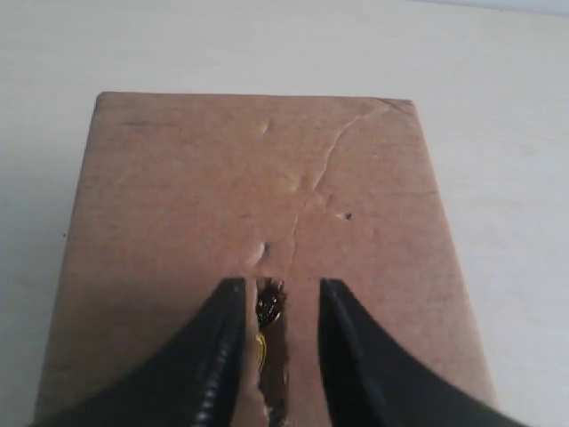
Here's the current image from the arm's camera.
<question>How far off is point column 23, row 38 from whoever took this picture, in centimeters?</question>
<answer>Estimated at 32.5 centimeters.</answer>
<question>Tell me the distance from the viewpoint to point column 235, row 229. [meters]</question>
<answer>0.152 meters or so.</answer>
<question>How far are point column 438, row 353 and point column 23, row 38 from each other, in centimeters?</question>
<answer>Roughly 34.5 centimeters.</answer>
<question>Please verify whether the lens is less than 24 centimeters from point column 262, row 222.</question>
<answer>yes</answer>
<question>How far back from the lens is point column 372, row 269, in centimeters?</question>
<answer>It's 15.0 centimeters away.</answer>
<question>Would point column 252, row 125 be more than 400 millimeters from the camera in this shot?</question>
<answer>no</answer>
